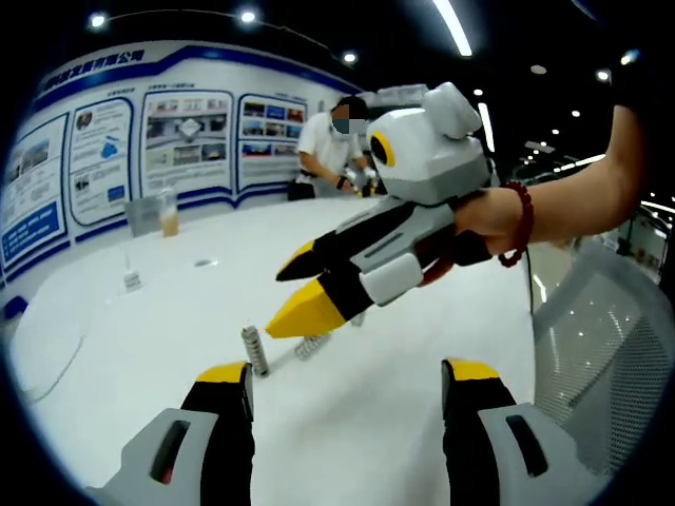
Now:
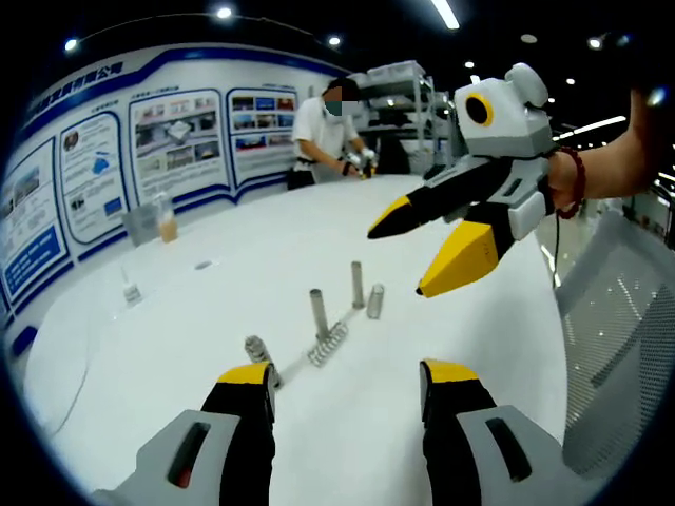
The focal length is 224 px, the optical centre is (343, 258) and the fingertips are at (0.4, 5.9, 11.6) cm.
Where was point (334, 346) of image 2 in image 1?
[318, 344]
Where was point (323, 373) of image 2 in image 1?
[307, 366]
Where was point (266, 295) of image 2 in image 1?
[260, 296]
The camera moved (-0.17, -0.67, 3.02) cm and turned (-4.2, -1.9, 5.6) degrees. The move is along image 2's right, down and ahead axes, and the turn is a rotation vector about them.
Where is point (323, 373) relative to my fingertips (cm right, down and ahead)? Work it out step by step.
Match in image 1: (307, 366)
Lens distortion: small
With the camera's turn undone = (307, 366) rotated by (4.2, 1.9, -5.6) degrees = (325, 349)
Disparity in y = 349 − 373 = -24 px
Pixels from centre = 349 − 258 = 91 px
Depth = (focal length × move down − pixels from centre × move ahead) / disparity = (224 × (-0.67) − 91 × 3.02) / (-24) = (-150.08 − 274.82) / (-24) = -424.9 / (-24) = 17.7 cm
Right of the camera ≈ -1.7 cm
Down from the camera ≈ 10.1 cm
From the fingertips = (right, down, depth) − fingertips = (-1.7, 10.1, 17.7) − (0.4, 5.9, 11.6) = (-2.1, 4.2, 6.1) cm
If I closed now, would that point be between the fingertips? no
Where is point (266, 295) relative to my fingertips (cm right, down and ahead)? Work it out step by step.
Match in image 1: (260, 296)
Lens distortion: small
With the camera's turn undone = (260, 296) rotated by (4.2, 1.9, -5.6) degrees = (272, 286)
Disparity in y = 286 − 295 = -9 px, too small to triangulate
Estimated depth ≈ 30.0 cm
Right of the camera ≈ -10.8 cm
Down from the camera ≈ 5.3 cm
From the fingertips = (right, down, depth) − fingertips = (-10.8, 5.3, 30.0) − (0.4, 5.9, 11.6) = (-11.2, -0.6, 18.4) cm
If I closed now, would that point be between the fingertips? no
